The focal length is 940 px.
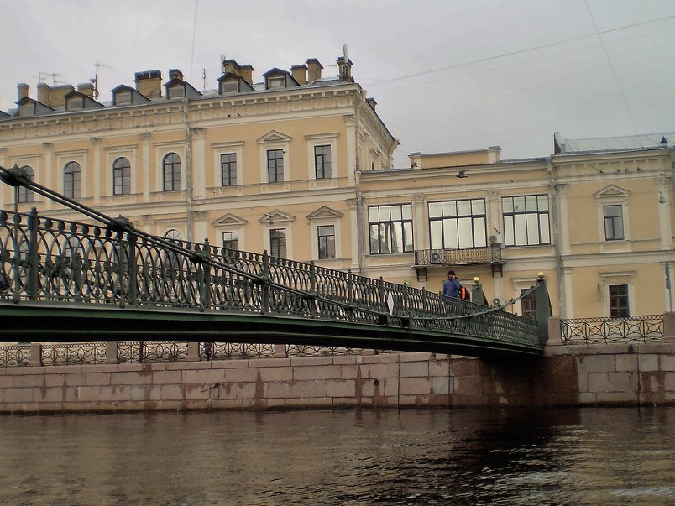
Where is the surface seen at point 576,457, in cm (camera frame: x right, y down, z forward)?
(285, 245, 1132)

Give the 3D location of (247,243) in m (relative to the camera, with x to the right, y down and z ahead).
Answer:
(-3.00, -0.31, 31.38)

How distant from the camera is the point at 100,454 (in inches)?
532

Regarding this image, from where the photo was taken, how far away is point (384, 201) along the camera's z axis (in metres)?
30.7

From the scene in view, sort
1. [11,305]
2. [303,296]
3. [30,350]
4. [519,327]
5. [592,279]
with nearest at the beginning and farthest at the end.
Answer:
[11,305]
[303,296]
[519,327]
[30,350]
[592,279]

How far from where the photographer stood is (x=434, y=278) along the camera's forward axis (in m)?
30.0

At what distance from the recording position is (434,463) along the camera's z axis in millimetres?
11376

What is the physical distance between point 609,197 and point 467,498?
2258 cm

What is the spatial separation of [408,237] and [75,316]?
77.0 feet

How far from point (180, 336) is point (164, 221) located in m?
22.9

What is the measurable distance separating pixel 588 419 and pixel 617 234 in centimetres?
1376

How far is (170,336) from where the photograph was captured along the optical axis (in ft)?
30.6

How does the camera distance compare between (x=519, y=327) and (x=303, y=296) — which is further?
(x=519, y=327)

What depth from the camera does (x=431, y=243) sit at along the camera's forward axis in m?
30.3

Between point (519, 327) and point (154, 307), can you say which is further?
point (519, 327)

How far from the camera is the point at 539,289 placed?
21.2 m

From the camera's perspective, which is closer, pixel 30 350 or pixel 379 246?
pixel 30 350

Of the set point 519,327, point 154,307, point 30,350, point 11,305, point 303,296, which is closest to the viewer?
point 11,305

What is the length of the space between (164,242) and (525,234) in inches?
884

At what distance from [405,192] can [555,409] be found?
482 inches

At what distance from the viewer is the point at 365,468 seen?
11.0 meters

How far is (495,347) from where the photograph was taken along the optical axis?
17571 mm

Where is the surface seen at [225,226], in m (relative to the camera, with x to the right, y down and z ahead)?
(-3.76, -0.87, 31.63)
